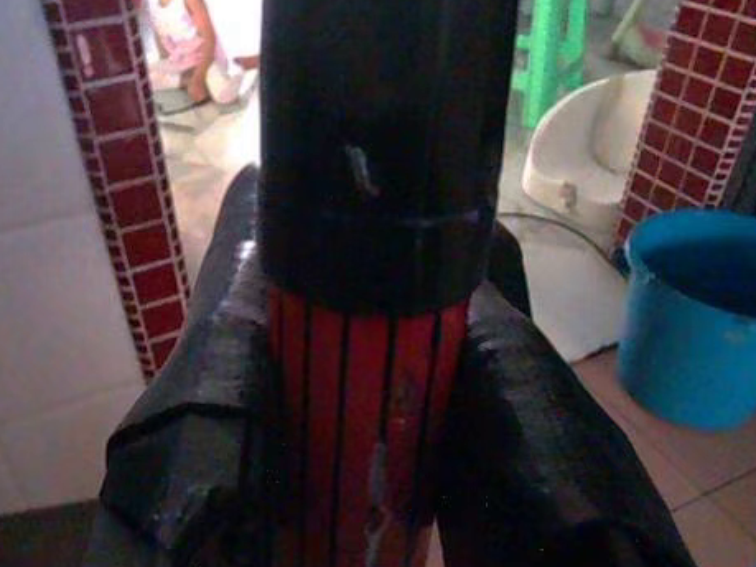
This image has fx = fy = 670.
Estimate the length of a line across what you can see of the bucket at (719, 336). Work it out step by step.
True size ≈ 32.1 cm
Edges: (712, 430), (730, 213)
Size in pixels = √((730 - 712)² + (430 - 213)²) = 218 px
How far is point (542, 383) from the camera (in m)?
0.064
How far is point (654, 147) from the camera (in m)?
1.133
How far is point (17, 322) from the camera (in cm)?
66.0
